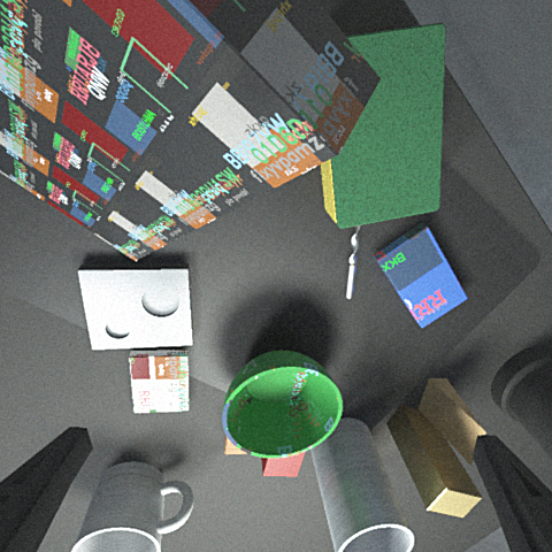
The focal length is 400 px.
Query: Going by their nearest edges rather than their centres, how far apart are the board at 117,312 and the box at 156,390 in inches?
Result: 0.4 inches.
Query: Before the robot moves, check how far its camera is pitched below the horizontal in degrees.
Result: 63 deg.
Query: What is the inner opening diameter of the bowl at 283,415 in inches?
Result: 3.7 inches.
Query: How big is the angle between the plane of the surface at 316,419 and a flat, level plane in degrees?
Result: 73 deg.
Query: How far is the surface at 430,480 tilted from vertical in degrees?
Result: 0 deg.
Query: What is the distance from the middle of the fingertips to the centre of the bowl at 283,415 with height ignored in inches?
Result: 7.1 inches.
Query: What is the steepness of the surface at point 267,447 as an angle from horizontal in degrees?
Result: 84 deg.
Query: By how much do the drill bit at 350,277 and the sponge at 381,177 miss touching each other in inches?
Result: 0.3 inches.
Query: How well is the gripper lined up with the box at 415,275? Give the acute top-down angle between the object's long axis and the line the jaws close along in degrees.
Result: 56 deg.
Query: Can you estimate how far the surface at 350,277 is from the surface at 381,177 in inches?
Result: 3.8 inches.
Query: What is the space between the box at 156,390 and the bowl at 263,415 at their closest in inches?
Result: 1.5 inches.
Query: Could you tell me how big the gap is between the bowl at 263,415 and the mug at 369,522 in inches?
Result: 1.4 inches.
